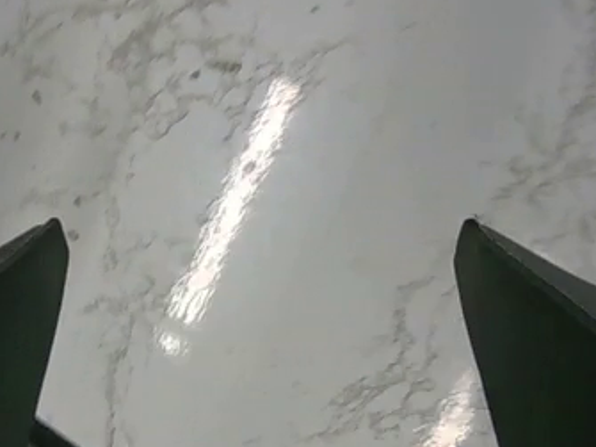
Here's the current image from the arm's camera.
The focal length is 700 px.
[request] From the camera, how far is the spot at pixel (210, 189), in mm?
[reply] I'd say 472 mm.
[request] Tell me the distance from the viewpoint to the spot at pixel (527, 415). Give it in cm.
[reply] The depth is 11.6 cm.
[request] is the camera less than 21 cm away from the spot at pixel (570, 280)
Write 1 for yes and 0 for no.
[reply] 1
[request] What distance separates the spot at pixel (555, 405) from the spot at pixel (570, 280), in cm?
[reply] 1.9 cm
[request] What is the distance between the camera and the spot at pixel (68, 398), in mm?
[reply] Its depth is about 522 mm.
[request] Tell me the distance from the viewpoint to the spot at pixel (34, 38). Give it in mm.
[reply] 492 mm from the camera.
